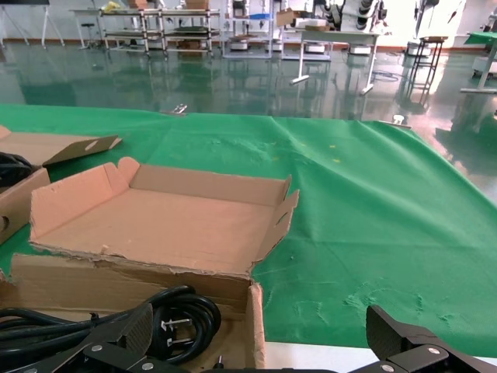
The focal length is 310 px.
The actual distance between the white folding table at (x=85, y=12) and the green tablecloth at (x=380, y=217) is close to 246 inches.
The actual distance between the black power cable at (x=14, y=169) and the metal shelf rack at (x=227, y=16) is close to 206 inches.
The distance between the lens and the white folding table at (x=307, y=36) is 123 inches.
